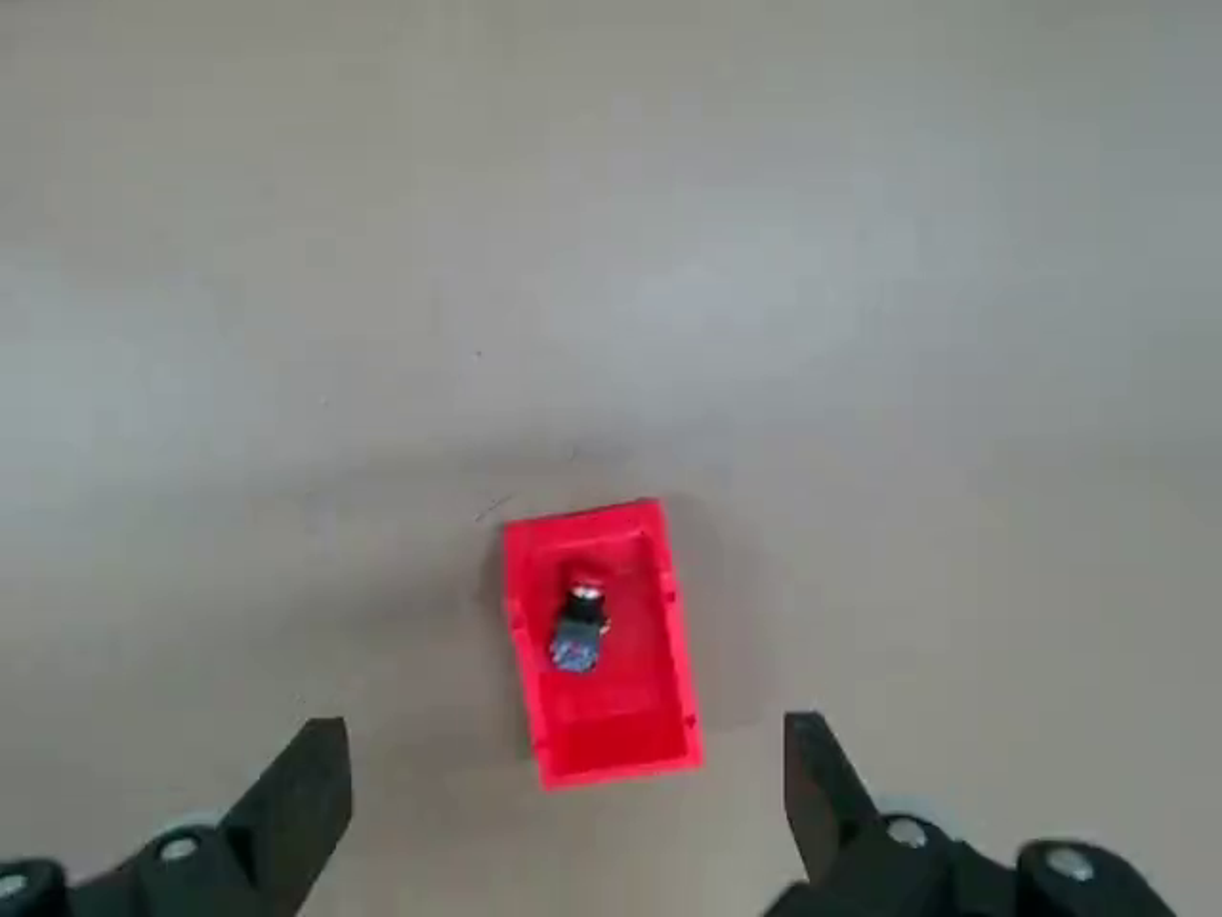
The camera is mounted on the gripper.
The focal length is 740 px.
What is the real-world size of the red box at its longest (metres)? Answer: 0.188 meters
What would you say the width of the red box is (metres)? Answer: 0.115 meters
